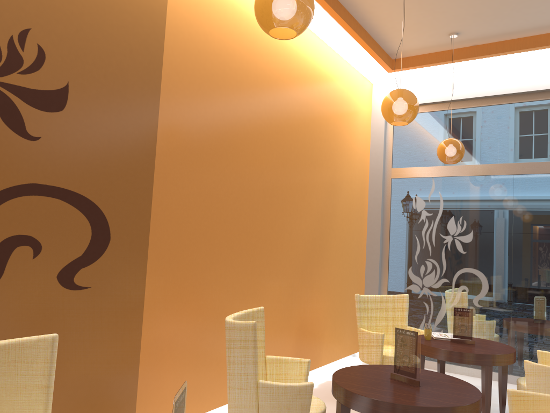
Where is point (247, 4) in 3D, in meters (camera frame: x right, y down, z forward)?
(-0.24, -1.83, 4.30)

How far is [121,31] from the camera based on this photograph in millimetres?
3118

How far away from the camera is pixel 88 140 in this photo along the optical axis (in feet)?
9.55

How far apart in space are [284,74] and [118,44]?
2.08 metres

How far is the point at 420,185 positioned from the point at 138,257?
14.4 ft

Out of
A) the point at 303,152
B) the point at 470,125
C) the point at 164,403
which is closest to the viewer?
the point at 164,403

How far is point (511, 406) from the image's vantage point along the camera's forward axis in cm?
285

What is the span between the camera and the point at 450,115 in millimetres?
6328

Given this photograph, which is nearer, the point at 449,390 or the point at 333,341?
the point at 449,390

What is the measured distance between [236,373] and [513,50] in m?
4.87

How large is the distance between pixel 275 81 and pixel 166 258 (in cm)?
219

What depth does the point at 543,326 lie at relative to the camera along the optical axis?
217 inches

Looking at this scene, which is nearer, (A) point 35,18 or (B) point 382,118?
(A) point 35,18

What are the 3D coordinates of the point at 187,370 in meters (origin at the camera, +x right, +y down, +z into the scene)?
(-0.67, 1.26, 3.65)

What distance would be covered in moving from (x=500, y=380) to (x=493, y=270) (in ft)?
5.98

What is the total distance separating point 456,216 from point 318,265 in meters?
2.04

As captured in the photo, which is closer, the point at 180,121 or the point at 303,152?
the point at 180,121

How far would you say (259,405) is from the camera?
2.76 meters

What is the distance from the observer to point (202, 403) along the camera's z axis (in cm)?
379

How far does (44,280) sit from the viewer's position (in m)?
2.68

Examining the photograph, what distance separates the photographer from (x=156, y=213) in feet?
11.1

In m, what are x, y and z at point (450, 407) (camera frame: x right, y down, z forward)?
(0.92, 1.05, 2.49)

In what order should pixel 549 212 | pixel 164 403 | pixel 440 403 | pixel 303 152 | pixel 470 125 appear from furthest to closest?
pixel 470 125 → pixel 549 212 → pixel 303 152 → pixel 164 403 → pixel 440 403
